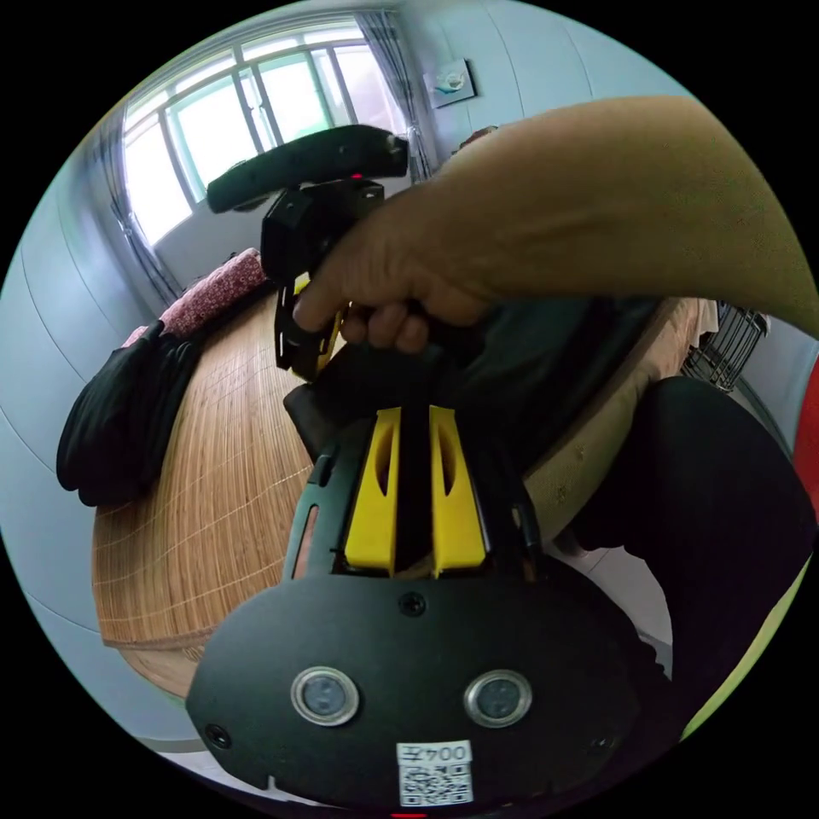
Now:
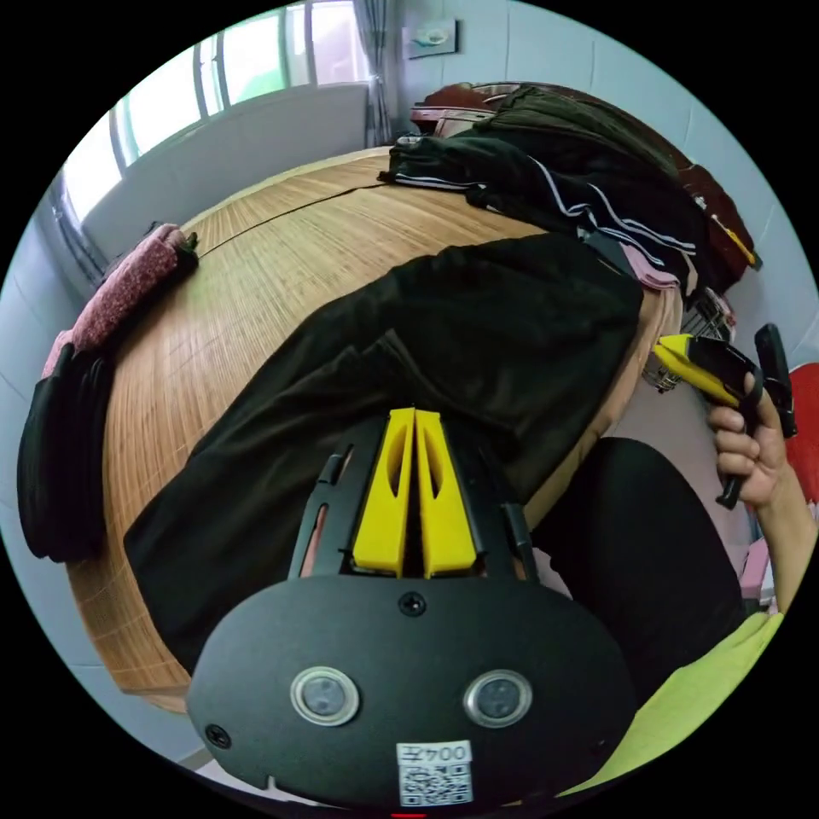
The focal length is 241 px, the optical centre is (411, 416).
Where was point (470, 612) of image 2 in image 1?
on the gripper
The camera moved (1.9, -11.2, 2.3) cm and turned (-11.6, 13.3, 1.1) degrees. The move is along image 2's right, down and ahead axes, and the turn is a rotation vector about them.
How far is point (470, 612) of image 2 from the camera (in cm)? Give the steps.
Same point in image 1: it moves with the camera, so can't triangulate
Estimated depth ~ 4.3 cm
